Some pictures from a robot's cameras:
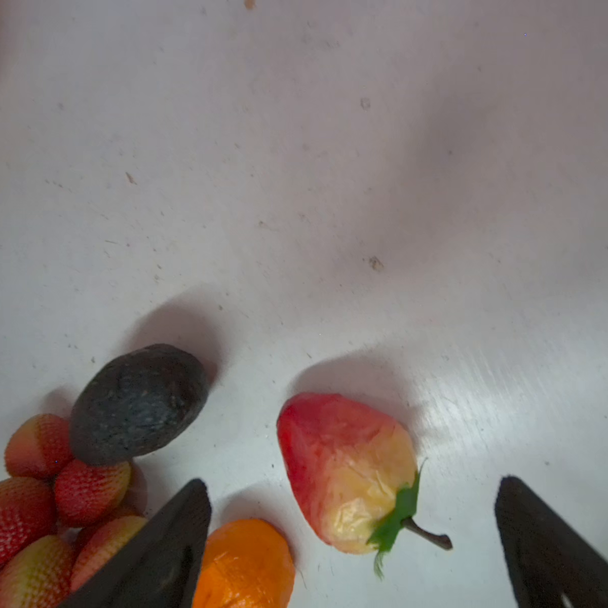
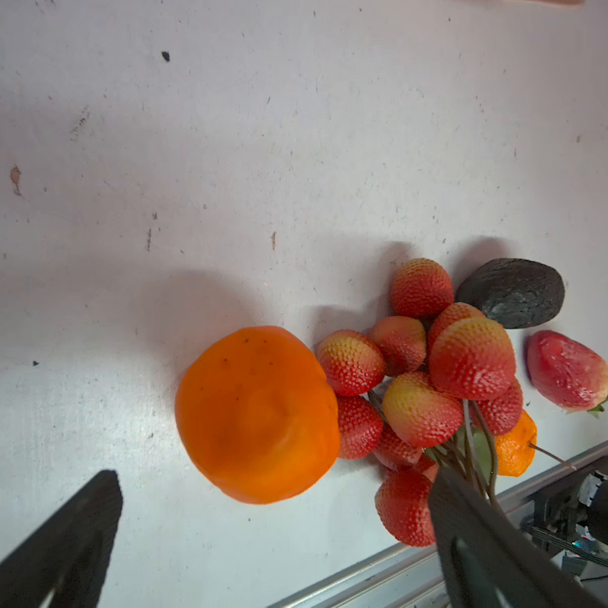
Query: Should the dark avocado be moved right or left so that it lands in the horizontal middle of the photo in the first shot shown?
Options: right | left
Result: right
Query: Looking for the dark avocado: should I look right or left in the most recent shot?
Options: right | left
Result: right
